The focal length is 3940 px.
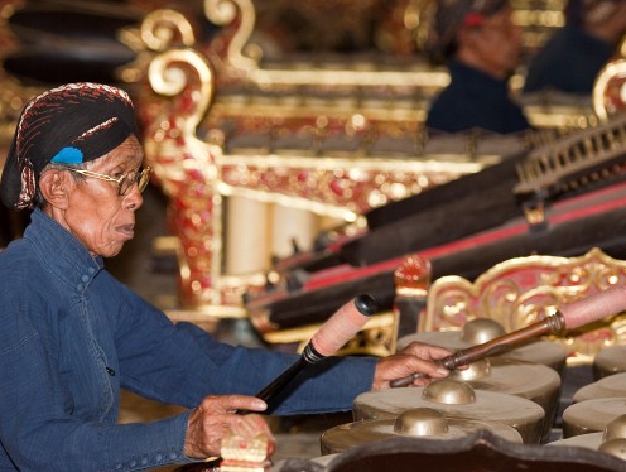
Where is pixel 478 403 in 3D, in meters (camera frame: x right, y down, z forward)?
(0.22, 0.22, 5.13)

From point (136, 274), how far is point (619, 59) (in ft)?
9.27

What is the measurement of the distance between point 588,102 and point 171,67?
1.73m

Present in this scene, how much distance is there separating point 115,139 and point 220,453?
0.58 meters

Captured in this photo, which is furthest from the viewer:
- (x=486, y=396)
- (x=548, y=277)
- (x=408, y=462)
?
(x=548, y=277)

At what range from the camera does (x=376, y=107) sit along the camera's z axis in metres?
12.0

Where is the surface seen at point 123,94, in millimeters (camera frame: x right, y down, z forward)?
(-237, -177, 4913)

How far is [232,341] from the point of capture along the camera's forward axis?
9343mm

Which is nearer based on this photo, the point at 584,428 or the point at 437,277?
the point at 584,428

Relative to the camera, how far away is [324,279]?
7.86 m

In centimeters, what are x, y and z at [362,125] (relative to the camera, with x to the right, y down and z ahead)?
(15, -33, 1181)

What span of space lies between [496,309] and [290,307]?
4.02 ft

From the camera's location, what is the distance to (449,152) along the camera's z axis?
901 cm

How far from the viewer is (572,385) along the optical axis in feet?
21.7

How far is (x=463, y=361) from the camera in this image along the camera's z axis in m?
5.49

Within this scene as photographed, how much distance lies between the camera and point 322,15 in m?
17.1

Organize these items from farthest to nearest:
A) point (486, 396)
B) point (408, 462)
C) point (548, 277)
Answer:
1. point (548, 277)
2. point (486, 396)
3. point (408, 462)

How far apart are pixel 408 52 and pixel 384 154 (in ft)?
25.1

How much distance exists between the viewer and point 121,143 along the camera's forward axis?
4.88 meters

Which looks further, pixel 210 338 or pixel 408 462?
pixel 210 338

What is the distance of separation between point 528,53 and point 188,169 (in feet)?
20.2

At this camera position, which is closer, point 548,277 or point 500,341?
point 500,341

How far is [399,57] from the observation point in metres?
14.2
